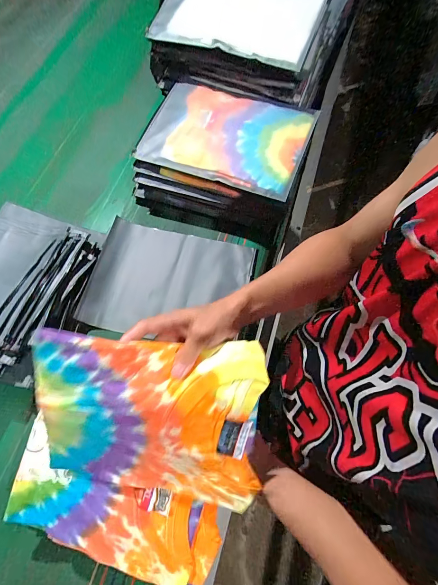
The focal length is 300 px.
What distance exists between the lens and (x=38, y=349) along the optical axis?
1.110 ft

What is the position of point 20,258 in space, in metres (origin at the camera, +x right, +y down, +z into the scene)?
(-0.416, -0.071, 0.619)

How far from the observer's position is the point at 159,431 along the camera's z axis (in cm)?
35.8

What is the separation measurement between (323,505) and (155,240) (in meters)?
0.59

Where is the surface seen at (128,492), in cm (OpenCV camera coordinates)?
(-12.7, 27.8, 41.2)

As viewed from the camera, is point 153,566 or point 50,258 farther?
point 50,258

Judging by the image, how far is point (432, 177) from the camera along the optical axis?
0.25 meters

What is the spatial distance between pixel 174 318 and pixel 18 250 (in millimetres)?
470

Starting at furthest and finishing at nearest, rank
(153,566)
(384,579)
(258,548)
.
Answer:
(258,548)
(153,566)
(384,579)

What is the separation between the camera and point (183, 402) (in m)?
0.34

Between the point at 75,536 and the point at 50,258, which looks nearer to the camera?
the point at 75,536

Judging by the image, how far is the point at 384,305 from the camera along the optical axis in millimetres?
282

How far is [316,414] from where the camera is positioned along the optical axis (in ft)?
1.43

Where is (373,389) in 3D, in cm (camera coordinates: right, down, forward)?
(15.1, 9.5, 28.9)

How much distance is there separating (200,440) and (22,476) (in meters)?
0.28

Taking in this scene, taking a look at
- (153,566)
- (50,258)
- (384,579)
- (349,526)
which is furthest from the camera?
(50,258)

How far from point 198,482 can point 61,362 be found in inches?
9.25

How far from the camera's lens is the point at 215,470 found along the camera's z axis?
0.38 metres

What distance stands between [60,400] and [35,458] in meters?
0.15

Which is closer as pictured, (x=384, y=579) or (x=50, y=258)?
(x=384, y=579)

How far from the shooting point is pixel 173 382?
0.35 meters

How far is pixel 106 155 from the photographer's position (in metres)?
1.02

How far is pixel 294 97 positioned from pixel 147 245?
1.559 feet
